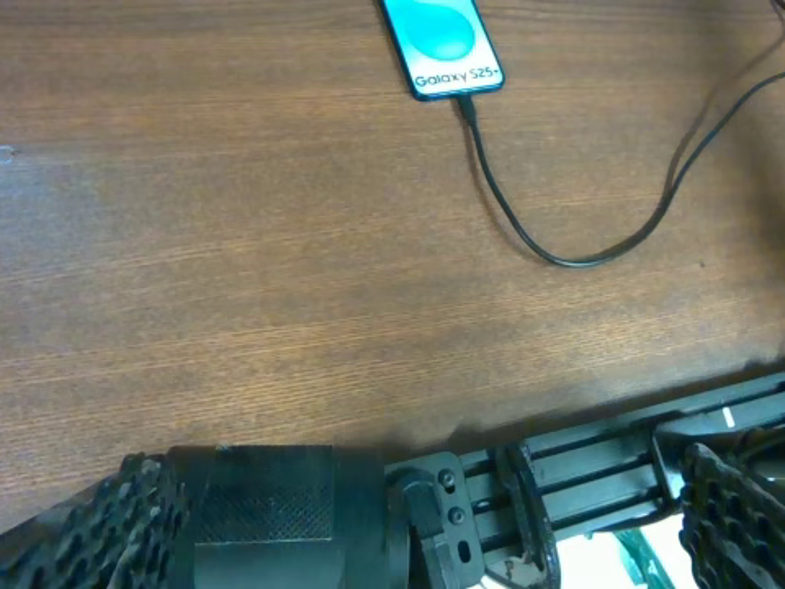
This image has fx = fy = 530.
To get my fingers lined up with the phone, which way and how far do I move sideways in centimetres? Digits only. Count right as positive.
+0.8
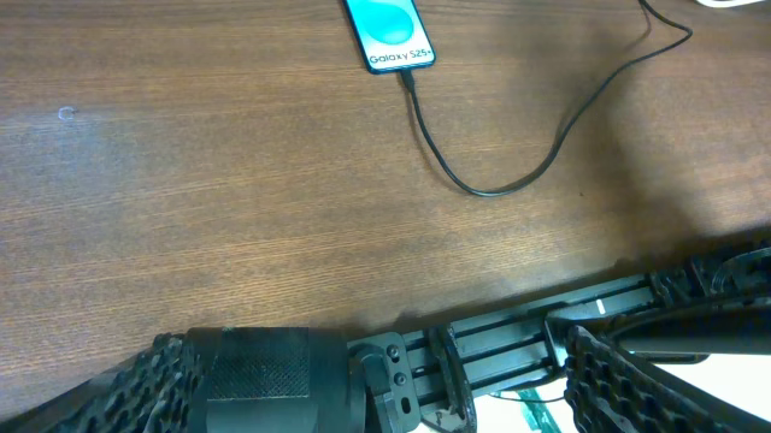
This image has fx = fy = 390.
To get my fingers lined up with the phone, which way and how far do I move sideways in centimetres? Digits only. Count right as positive.
+0.8
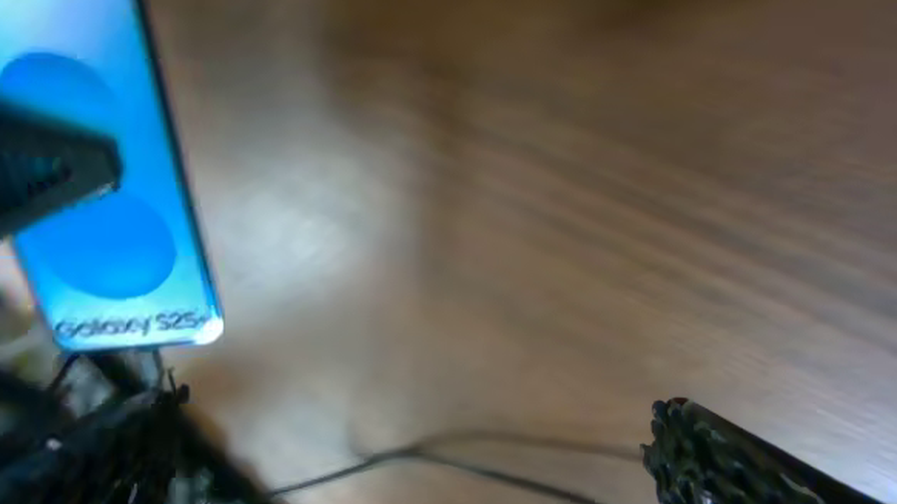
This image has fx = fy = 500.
To get my fingers lined up with the phone, which way and how far do I move sideways in centimetres? Digits only. Use signs: + is right.
-13.3
